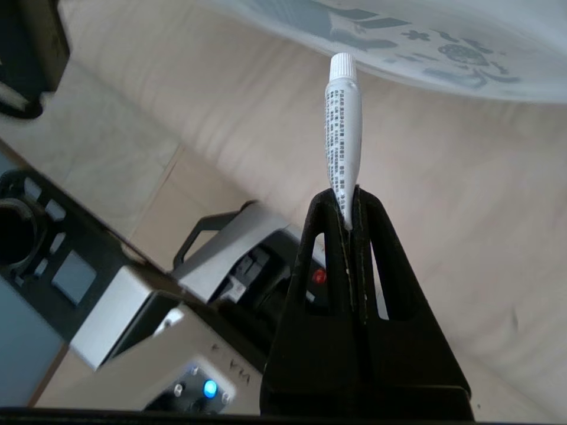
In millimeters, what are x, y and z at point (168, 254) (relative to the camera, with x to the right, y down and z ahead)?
(-370, 135, 1264)

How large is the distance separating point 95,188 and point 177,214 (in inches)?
14.43

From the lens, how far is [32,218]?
0.527m

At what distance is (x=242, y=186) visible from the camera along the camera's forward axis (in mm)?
272

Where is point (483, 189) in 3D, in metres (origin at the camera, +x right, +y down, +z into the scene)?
(0.115, -0.013, 0.210)

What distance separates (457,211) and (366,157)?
63mm

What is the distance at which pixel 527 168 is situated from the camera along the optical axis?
0.200 meters

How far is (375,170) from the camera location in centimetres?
23.2

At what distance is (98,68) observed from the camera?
1.009ft

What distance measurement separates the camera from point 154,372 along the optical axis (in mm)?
373

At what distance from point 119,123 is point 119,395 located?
1.188 meters

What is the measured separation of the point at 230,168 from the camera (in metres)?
0.273

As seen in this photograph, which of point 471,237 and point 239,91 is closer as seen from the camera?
point 471,237

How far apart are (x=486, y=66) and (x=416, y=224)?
0.097 meters

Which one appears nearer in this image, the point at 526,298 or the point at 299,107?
the point at 526,298

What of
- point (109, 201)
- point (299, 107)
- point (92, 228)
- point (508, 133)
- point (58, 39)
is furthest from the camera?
point (109, 201)

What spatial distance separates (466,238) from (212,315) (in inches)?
14.88

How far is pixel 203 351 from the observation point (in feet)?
1.457

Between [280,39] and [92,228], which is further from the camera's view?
[92,228]

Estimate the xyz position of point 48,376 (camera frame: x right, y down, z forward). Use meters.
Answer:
(-0.874, 0.611, 1.474)

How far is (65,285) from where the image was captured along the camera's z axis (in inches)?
21.41

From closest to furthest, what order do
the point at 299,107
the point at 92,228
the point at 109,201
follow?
the point at 299,107, the point at 92,228, the point at 109,201

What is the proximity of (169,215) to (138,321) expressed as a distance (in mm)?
794
